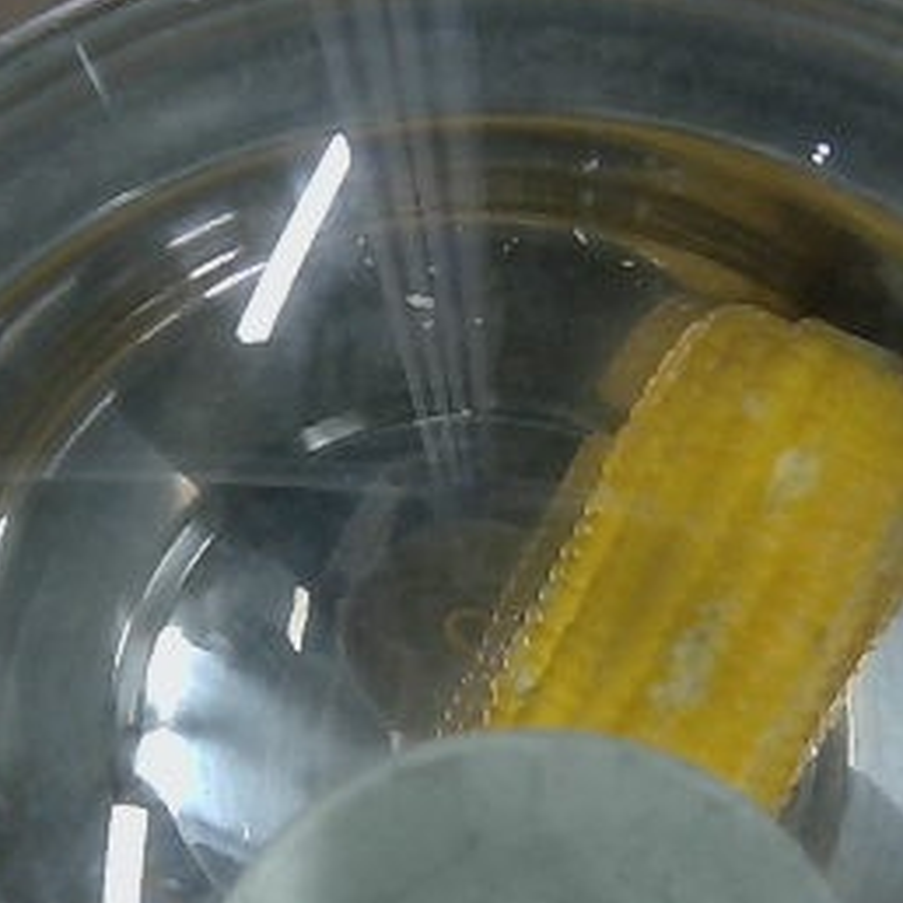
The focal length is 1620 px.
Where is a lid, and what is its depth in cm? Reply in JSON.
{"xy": [82, 495], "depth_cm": 27.0}
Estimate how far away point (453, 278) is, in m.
0.262
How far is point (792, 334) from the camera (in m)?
0.237
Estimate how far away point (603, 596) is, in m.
0.245
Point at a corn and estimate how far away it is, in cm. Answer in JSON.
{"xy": [768, 495], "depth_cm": 23.6}
